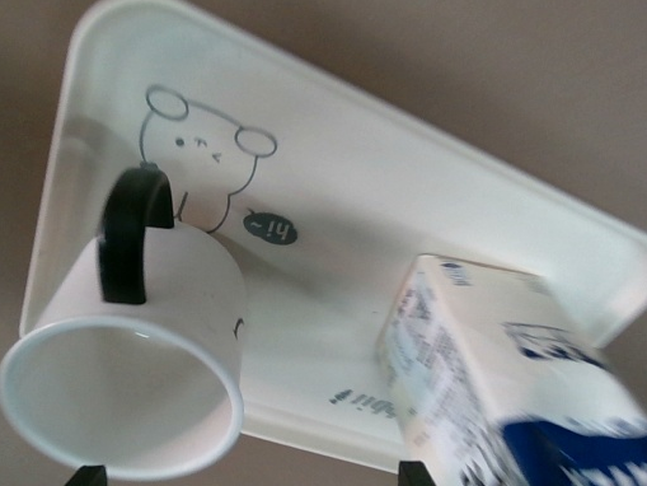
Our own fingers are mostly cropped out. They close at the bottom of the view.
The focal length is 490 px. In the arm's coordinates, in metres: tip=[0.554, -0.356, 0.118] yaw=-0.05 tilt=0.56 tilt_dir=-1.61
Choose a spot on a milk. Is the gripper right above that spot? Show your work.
Milk: at (519, 403)
Where the gripper would land: (264, 270)
Gap right in the picture ≈ 0.096 m
Gap up in the picture ≈ 0.004 m
Picture right, in the arm's axes = (cos(yaw), sin(yaw)) = (cos(-0.05), sin(-0.05)) = (0.999, -0.050)
Picture up, in the arm's axes = (-sin(yaw), cos(yaw)) = (0.050, 0.999)
Move = gap right · picture right + gap up · picture up = 0.096 · (0.999, -0.050) + 0.004 · (0.050, 0.999) = (0.096, -0.001) m
Goal = tip + move = (0.554, -0.356) + (0.096, -0.001) = (0.650, -0.357) m
Length of the move = √(0.096² + (-0.001)²) = 0.096 m
Lined up (within 0.02 m)? 0.096 ≥ 0.02, so no
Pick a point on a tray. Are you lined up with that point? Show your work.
Tray: at (385, 219)
Where the gripper would land: (264, 270)
Gap right in the picture ≈ 0.061 m
Gap up in the picture ≈ 0.029 m
Picture right, in the arm's axes = (cos(yaw), sin(yaw)) = (cos(-0.05), sin(-0.05)) = (0.999, -0.050)
Picture up, in the arm's axes = (-sin(yaw), cos(yaw)) = (0.050, 0.999)
Move = gap right · picture right + gap up · picture up = 0.061 · (0.999, -0.050) + 0.029 · (0.050, 0.999) = (0.062, 0.026) m
Goal = tip + move = (0.554, -0.356) + (0.062, 0.026) = (0.616, -0.330) m
Length of the move = √(0.062² + 0.026²) = 0.067 m
Lined up (within 0.02 m)? 0.067 ≥ 0.02, so no
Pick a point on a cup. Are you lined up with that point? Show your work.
Cup: at (118, 391)
Where the gripper would land: (264, 270)
Gap right in the picture ≈ -0.067 m
Gap up in the picture ≈ -0.023 m
Picture right, in the arm's axes = (cos(yaw), sin(yaw)) = (cos(-0.05), sin(-0.05)) = (0.999, -0.050)
Picture up, in the arm's axes = (-sin(yaw), cos(yaw)) = (0.050, 0.999)
Move = gap right · picture right + gap up · picture up = -0.067 · (0.999, -0.050) + (-0.023) · (0.050, 0.999) = (-0.068, -0.020) m
Goal = tip + move = (0.554, -0.356) + (-0.068, -0.020) = (0.486, -0.376) m
Length of the move = √((-0.068)² + (-0.020)²) = 0.071 m
Lined up (within 0.02 m)? 0.071 ≥ 0.02, so no
